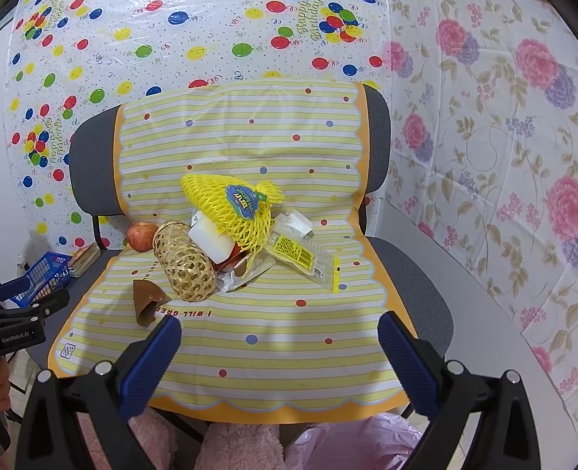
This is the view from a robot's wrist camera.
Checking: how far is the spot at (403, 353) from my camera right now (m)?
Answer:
0.079 m
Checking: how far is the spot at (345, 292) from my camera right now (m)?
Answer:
0.361 m
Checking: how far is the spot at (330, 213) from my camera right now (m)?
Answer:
0.568 m
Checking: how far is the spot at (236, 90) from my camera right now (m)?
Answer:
0.422 m
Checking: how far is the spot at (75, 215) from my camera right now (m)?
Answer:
0.604 m
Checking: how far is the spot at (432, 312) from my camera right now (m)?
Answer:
0.336 m
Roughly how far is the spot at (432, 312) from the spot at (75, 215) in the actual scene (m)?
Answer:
1.031 m
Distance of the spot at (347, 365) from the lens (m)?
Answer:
0.262 m
